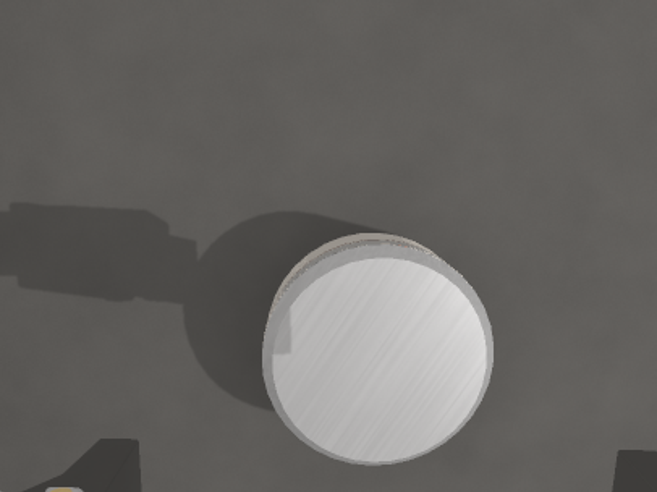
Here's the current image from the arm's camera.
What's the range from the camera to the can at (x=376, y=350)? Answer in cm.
18.5
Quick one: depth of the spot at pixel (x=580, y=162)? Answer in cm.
21.2
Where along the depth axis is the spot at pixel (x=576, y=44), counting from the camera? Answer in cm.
20.3
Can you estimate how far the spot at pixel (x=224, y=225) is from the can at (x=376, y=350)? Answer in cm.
7.8
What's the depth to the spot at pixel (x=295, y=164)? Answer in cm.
20.7
